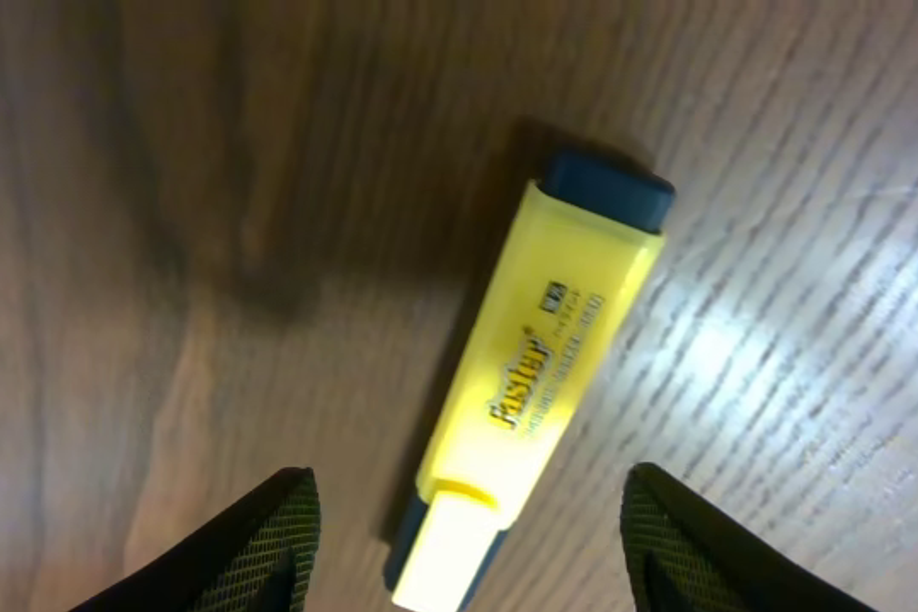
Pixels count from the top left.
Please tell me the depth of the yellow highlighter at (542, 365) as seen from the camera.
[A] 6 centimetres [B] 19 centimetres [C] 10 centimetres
C
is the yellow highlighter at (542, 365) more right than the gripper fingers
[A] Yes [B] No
A
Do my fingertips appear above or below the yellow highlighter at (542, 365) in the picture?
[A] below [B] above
A
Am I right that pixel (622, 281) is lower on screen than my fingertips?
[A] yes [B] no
B
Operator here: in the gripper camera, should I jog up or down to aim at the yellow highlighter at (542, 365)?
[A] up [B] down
A
